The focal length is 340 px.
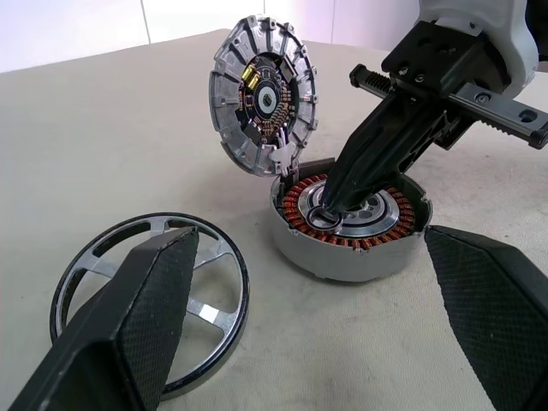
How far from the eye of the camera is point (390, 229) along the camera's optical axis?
0.182m

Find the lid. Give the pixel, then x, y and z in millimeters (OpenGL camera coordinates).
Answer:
(264,95), at (-8, 65, -199)

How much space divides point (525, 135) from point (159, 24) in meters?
0.789

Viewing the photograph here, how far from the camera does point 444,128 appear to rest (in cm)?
16.5

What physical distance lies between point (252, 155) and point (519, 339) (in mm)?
155

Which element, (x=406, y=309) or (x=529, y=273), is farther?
(x=406, y=309)

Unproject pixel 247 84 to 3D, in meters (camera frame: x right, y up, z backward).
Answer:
(-0.017, 0.066, -0.185)

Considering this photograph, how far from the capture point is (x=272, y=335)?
0.503 feet

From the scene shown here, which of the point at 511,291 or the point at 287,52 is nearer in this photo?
the point at 511,291

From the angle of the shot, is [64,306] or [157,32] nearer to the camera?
[64,306]

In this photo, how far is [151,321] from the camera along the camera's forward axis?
0.068 metres

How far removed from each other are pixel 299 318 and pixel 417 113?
0.112 m

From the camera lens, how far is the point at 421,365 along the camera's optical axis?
0.141m

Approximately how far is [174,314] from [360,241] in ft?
0.371

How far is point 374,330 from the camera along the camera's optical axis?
15.5 cm

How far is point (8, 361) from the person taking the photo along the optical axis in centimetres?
14.3

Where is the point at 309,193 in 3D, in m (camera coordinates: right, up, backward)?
(0.019, 0.007, -0.207)

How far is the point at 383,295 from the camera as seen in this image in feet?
0.560
